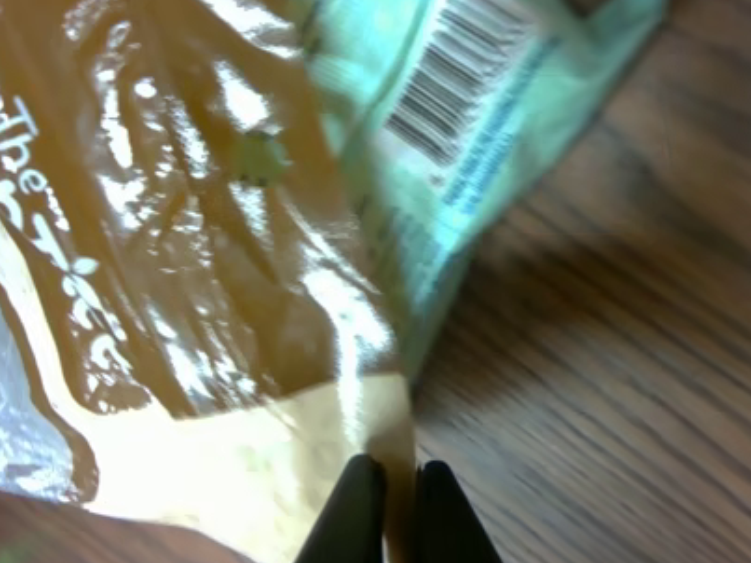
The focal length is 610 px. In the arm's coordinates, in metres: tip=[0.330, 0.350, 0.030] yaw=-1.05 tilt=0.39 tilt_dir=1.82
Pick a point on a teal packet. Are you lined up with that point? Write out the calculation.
Teal packet: at (466, 75)
Going straight down, the gripper lands at: (475, 392)
Error right in the image ≈ 0.003 m
Error up in the image ≈ 0.062 m
Image right, in the arm's axes = (cos(yaw), sin(yaw)) = (cos(-1.05), sin(-1.05)) = (0.498, -0.867)
Image up, in the arm's axes = (-sin(yaw), cos(yaw)) = (0.867, 0.498)
Move = error right · image right + error up · image up = 0.003 · (0.498, -0.867) + 0.062 · (0.867, 0.498) = (0.055, 0.028) m
Goal = tip + move = (0.330, 0.350) + (0.055, 0.028) = (0.385, 0.378) m
Length of the move = √(0.055² + 0.028²) = 0.062 m
Lined up (within 0.02 m)? 0.062 ≥ 0.02, so no
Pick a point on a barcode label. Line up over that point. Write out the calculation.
Barcode label: at (479, 36)
Going straight down, the gripper lands at: (475, 392)
Error right in the image ≈ 0.004 m
Error up in the image ≈ 0.067 m
Image right, in the arm's axes = (cos(yaw), sin(yaw)) = (cos(-1.05), sin(-1.05)) = (0.498, -0.867)
Image up, in the arm's axes = (-sin(yaw), cos(yaw)) = (0.867, 0.498)
Move = error right · image right + error up · image up = 0.004 · (0.498, -0.867) + 0.067 · (0.867, 0.498) = (0.060, 0.030) m
Goal = tip + move = (0.330, 0.350) + (0.060, 0.030) = (0.390, 0.380) m
Length of the move = √(0.060² + 0.030²) = 0.067 m
Lined up already (within 0.02 m)? 0.067 ≥ 0.02, so no
